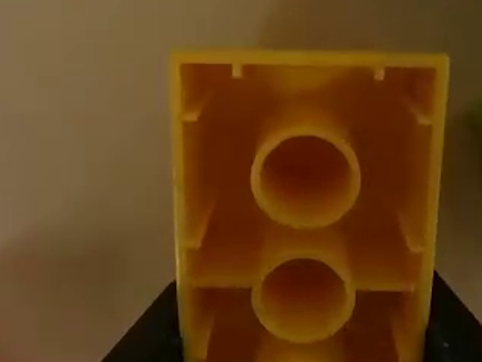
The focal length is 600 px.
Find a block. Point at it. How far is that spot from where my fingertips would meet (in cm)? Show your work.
Where the fingertips would meet: at (295, 309), depth: about 9.5 cm
Block: at (307, 152), depth: about 7.9 cm
Forward = object depth - fingertip depth = 7.9 - 9.5 = -1.6 cm
Right of the fingertips: about 0.2 cm
Down from the fingertips: about -2.7 cm
Total distance = sqrt(forward^2 + right^2 + down^2) = sqrt((-1.6)^2 + 0.2^2 + (-2.7)^2) = 3.1 cm
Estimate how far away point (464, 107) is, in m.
0.096
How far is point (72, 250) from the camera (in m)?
0.102
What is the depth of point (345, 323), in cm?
8.2
